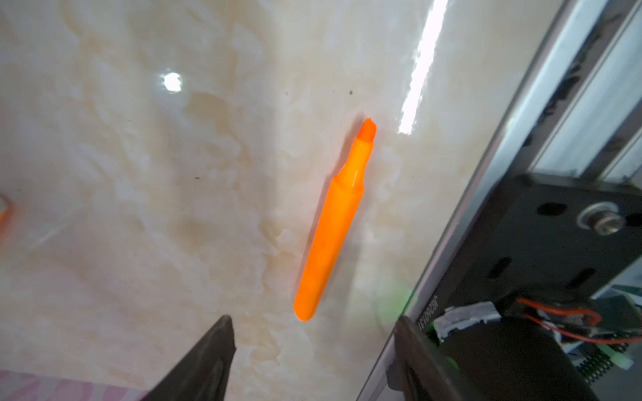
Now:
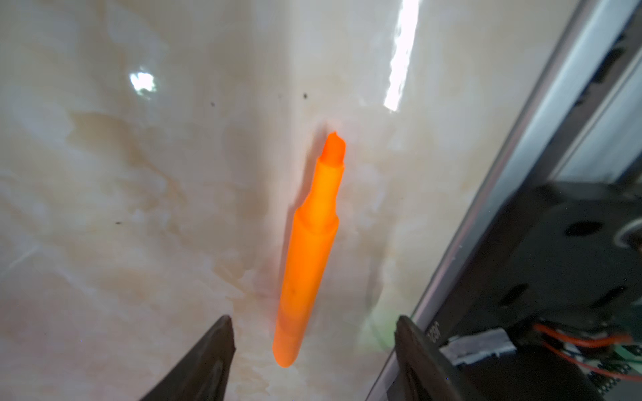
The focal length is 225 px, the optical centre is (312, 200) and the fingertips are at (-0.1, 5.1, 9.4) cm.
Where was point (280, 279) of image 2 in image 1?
[309, 239]
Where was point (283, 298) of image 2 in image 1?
[312, 250]
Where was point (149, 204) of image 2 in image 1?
[223, 164]
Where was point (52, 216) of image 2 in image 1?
[151, 168]
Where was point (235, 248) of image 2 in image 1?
[279, 209]
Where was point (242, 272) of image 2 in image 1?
[280, 231]
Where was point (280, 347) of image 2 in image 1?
[302, 299]
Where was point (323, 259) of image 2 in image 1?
[351, 214]
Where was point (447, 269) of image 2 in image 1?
[447, 244]
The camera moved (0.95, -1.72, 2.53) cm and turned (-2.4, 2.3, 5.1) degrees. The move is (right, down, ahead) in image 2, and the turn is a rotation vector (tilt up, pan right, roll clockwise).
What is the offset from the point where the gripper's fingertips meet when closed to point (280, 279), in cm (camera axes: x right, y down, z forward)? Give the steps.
Match in image 1: (309, 239)
Lens distortion: small
Without the rotation = (309, 239) rotated by (2.4, -2.3, -5.1) degrees = (303, 230)
Shift in y = 230 − 279 = -49 px
Pixels from centre = 230 − 200 = 30 px
Depth = (focal length × move down − pixels from centre × move ahead) ÷ shift = (225 × (-1.72) − 30 × 2.53) ÷ (-49) = (-387 − 75.9) ÷ (-49) = -462.9 ÷ (-49) = 9.4 cm
Right of the camera ≈ -1.4 cm
Down from the camera ≈ 3.1 cm
From the fingertips = (right, down, depth) − fingertips = (-1.4, 3.1, 9.4) − (-0.1, 5.1, 9.4) = (-1.3, -2.0, 0.0) cm
Between the fingers? maybe
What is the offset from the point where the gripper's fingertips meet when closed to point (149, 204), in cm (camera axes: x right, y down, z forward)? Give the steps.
Match in image 1: (223, 164)
Lens distortion: small
Without the rotation = (223, 164) rotated by (2.4, -2.3, -5.1) degrees = (208, 162)
Shift in x = 208 − 149 = 59 px
Pixels from centre = 208 − 312 = -104 px
Depth = (focal length × move right − pixels from centre × move ahead) ÷ shift = (225 × 0.95 − (-104) × 2.53) ÷ 59 = (213.75 − (-263.12)) ÷ 59 = 476.87 ÷ 59 = 8.1 cm
Right of the camera = (x − centre x) × depth ÷ focal length = (149 − 312) × 8.1 ÷ 225 = -5.9 cm
Down from the camera = (y − centre y) × depth ÷ focal length = (204 − 200) × 8.1 ÷ 225 = 0.1 cm
From the fingertips = (right, down, depth) − fingertips = (-5.9, 0.1, 8.1) − (-0.1, 5.1, 9.4) = (-5.8, -5.0, -1.3) cm
Between the fingers? no
